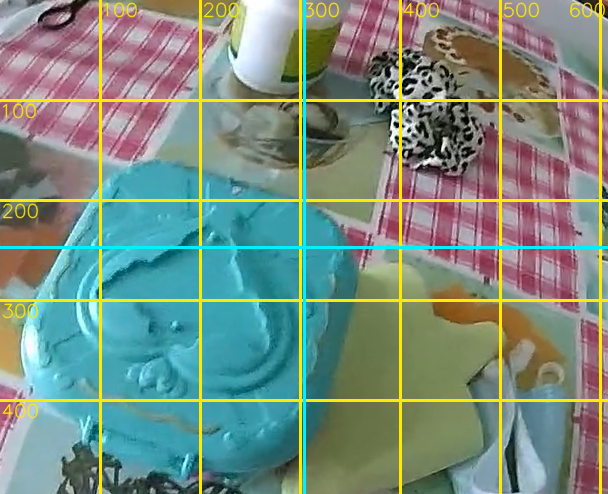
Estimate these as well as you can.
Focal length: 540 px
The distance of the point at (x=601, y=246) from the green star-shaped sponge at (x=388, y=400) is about 20.4cm.
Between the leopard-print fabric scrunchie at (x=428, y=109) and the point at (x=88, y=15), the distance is 22.5cm.
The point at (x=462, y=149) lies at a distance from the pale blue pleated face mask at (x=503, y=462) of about 18.1cm.
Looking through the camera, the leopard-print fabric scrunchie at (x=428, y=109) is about 28.0cm away.
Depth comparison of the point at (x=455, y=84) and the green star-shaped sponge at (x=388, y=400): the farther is the point at (x=455, y=84).
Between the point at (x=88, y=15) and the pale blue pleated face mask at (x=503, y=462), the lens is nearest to the pale blue pleated face mask at (x=503, y=462).
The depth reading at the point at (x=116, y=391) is 11.8cm.
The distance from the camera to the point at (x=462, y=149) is 30.3cm.
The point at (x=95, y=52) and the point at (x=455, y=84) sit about 21.5cm from each other.
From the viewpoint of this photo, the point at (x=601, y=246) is 30.3cm away.
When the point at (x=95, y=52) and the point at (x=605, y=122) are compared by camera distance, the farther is the point at (x=605, y=122).
